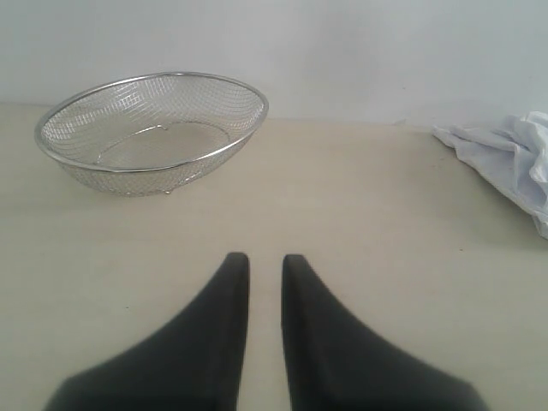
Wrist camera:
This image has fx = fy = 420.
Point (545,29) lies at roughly 0.616m from the camera.
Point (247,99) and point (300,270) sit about 0.538m from each other.
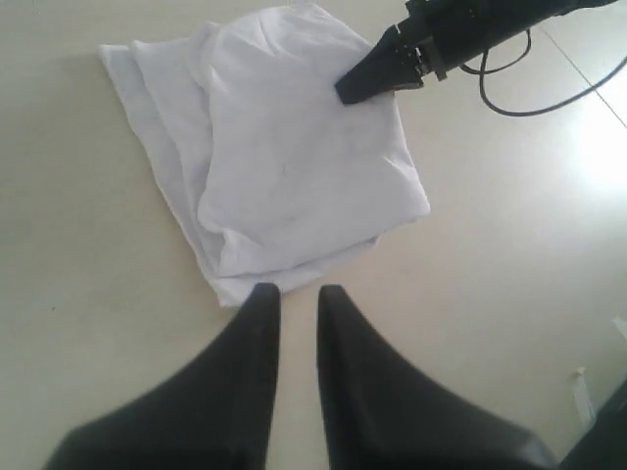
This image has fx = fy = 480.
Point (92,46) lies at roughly 0.509m from the camera.
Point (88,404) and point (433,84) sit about 0.562m from each other.
